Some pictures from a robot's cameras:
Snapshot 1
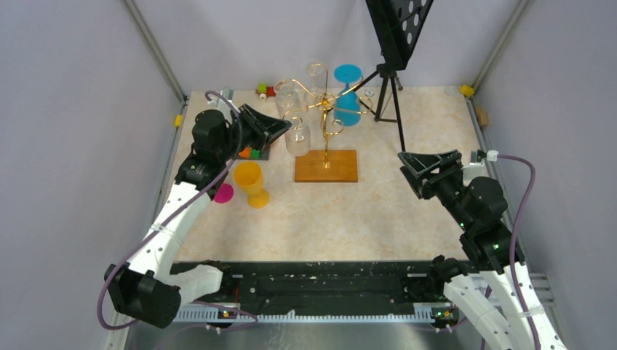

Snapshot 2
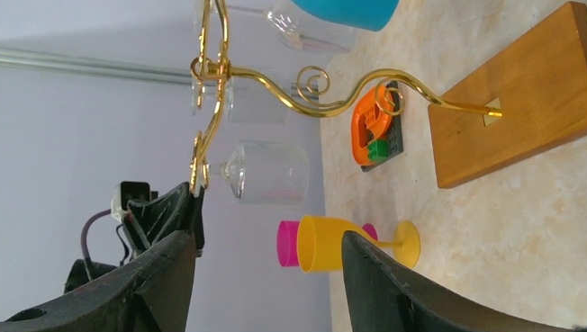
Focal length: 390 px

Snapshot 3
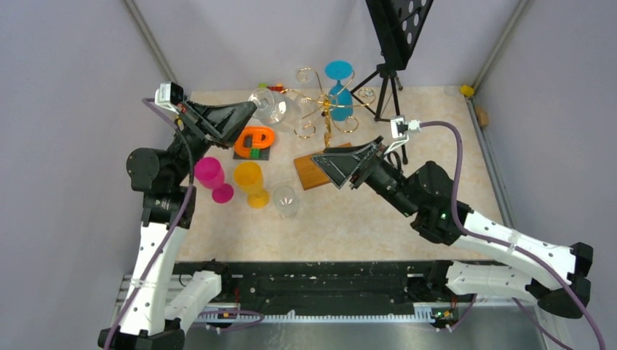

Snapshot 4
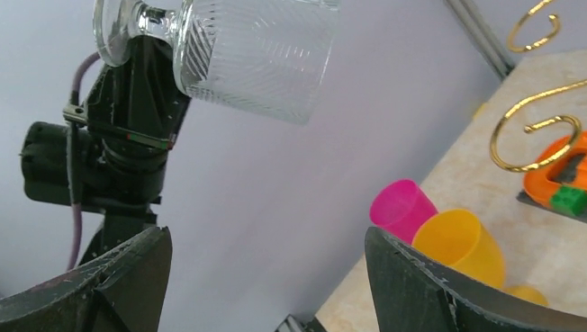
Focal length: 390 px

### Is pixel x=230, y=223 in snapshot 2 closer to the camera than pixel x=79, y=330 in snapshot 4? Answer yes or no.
no

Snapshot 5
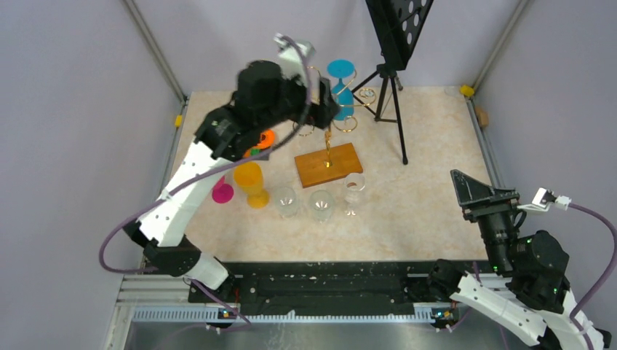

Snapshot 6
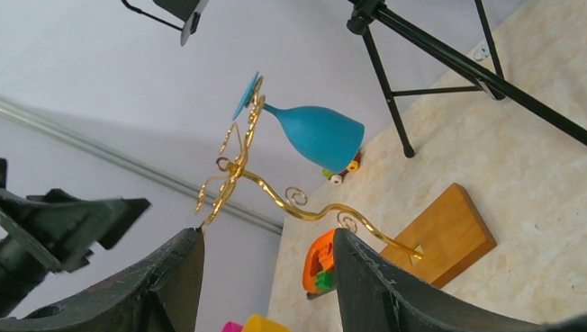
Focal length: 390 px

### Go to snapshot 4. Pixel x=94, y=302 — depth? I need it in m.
0.083 m

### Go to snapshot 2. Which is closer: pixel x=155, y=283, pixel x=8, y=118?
pixel x=155, y=283

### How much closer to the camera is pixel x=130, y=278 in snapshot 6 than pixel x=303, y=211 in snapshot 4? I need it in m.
0.710 m

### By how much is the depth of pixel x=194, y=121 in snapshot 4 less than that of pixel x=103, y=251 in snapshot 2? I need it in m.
0.120 m

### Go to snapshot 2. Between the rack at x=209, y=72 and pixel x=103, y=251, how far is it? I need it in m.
0.639 m

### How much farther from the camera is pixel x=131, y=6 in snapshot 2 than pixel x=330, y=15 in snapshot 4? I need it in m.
0.598 m

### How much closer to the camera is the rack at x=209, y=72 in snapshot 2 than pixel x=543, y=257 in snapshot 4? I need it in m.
0.174 m

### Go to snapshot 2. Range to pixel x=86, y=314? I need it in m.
0.067 m

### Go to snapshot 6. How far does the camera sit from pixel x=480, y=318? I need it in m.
0.068 m

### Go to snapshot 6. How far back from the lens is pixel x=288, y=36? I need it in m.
0.770 m

